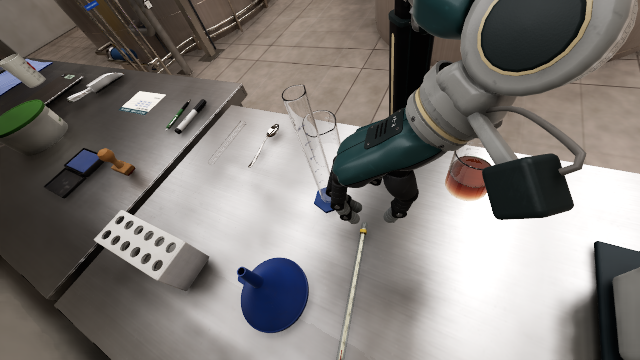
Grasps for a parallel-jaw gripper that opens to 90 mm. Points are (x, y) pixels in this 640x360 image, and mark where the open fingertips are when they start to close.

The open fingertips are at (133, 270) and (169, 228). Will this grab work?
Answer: Yes

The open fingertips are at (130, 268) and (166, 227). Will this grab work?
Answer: Yes

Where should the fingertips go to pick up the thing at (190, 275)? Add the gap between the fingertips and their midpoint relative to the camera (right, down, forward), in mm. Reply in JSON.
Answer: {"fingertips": [[131, 269], [165, 226]], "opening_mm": 89, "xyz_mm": [-317, 124, 478]}

